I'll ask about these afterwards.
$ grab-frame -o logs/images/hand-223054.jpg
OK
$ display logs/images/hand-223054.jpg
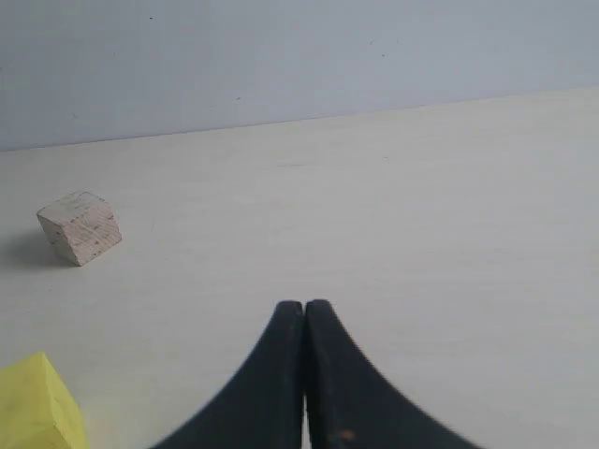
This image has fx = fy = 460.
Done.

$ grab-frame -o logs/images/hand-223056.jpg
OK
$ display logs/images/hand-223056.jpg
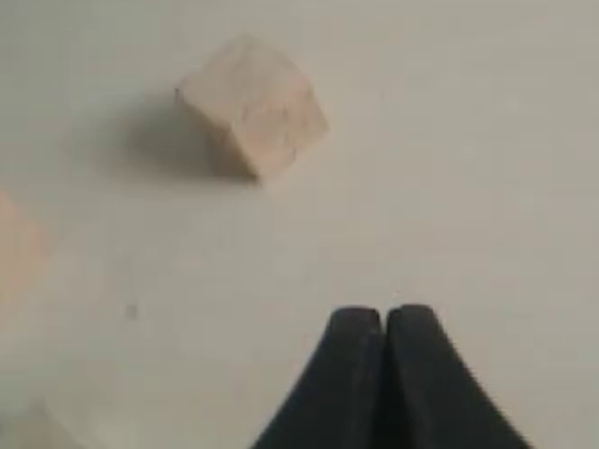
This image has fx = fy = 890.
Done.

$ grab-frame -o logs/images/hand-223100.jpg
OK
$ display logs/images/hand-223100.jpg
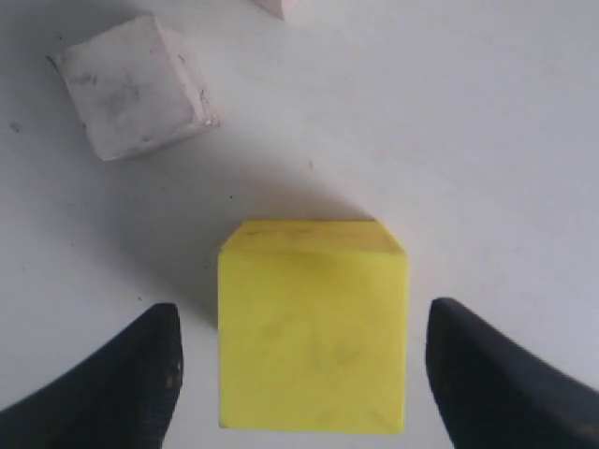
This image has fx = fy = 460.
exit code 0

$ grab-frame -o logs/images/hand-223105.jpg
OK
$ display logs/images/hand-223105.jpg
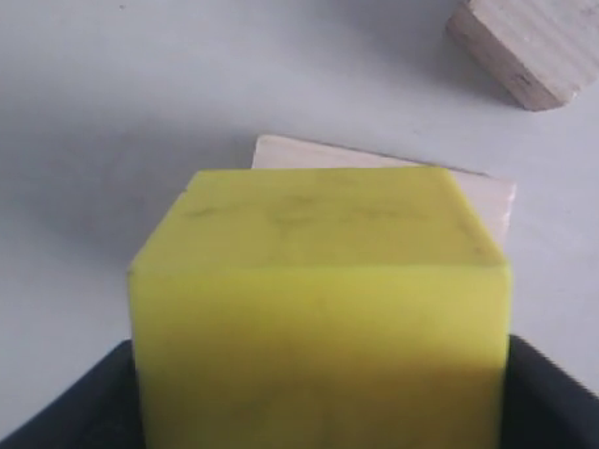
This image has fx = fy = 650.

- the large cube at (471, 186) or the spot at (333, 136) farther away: the spot at (333, 136)
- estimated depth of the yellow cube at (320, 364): 95 millimetres
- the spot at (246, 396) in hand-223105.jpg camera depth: 97 millimetres
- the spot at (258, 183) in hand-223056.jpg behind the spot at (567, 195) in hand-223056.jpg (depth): 71 millimetres
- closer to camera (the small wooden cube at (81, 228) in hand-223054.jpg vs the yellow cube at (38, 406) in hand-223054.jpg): the yellow cube
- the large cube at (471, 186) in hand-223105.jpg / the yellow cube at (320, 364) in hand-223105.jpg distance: 117 millimetres
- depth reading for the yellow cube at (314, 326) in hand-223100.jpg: 144 millimetres
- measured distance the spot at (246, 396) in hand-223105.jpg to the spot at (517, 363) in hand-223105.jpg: 41 millimetres
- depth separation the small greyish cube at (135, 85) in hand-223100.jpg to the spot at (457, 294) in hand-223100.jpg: 44 millimetres
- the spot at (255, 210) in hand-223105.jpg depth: 120 millimetres
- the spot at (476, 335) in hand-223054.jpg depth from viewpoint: 331 millimetres
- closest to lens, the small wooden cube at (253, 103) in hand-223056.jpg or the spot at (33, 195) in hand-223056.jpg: the small wooden cube at (253, 103) in hand-223056.jpg
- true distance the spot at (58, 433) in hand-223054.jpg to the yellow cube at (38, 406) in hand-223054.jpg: 18 millimetres
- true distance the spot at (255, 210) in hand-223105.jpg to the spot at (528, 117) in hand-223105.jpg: 184 millimetres
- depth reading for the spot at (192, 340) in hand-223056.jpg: 420 millimetres
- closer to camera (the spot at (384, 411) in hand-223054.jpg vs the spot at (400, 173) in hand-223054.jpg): the spot at (384, 411) in hand-223054.jpg
